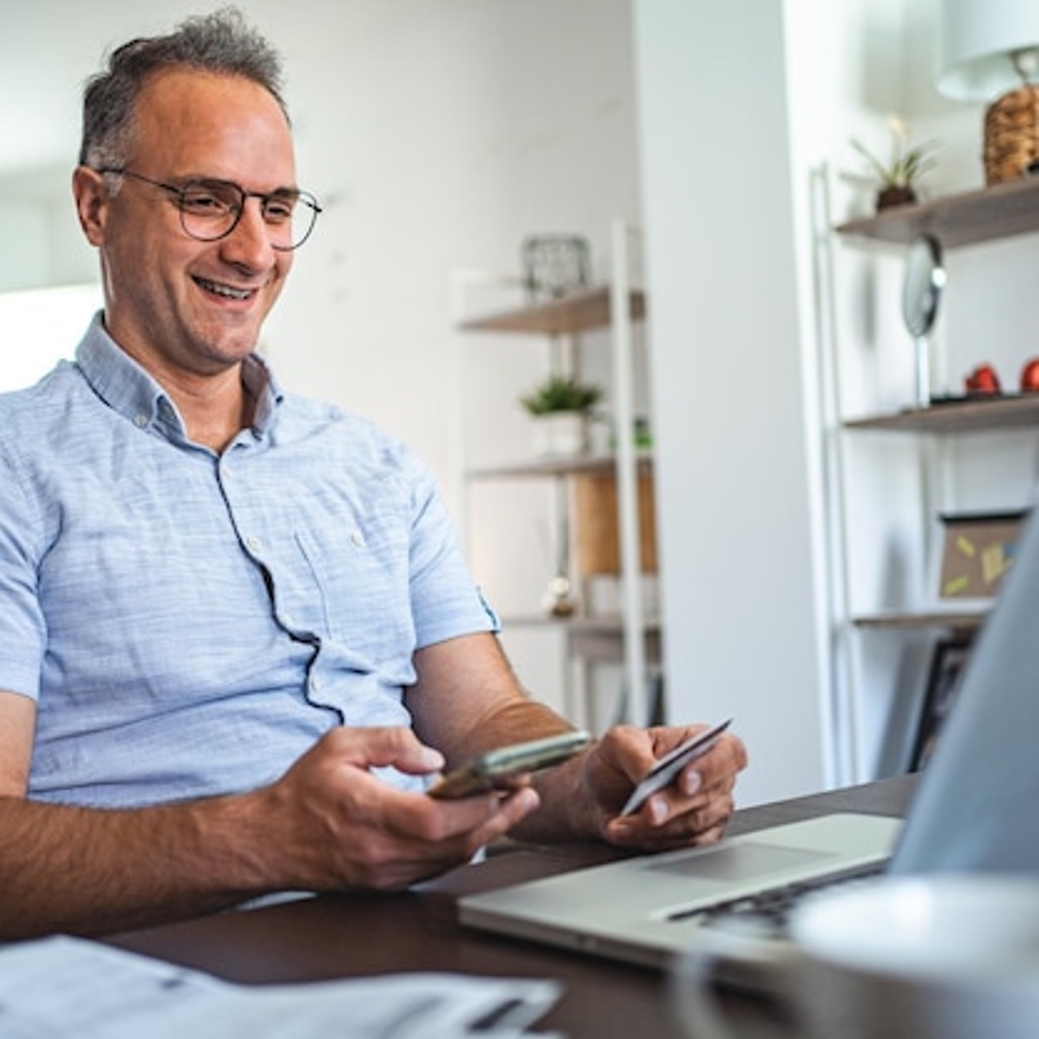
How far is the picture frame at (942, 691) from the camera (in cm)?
301.2
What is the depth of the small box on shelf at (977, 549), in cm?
290.1
